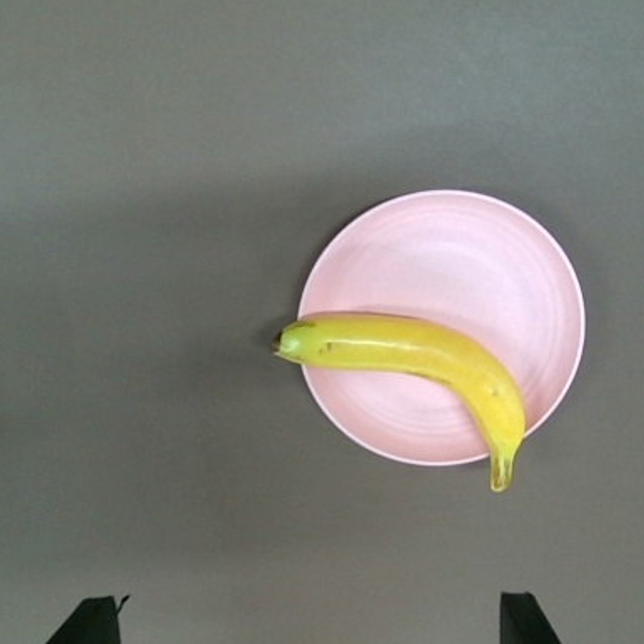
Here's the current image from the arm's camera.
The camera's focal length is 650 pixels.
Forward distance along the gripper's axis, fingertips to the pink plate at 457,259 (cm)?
30.0 cm
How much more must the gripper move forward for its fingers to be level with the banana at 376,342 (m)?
0.270 m
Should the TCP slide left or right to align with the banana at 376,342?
Right
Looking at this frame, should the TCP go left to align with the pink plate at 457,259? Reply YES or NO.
NO
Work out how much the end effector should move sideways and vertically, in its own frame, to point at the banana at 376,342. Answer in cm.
Right by 2.9 cm, up by 4.8 cm
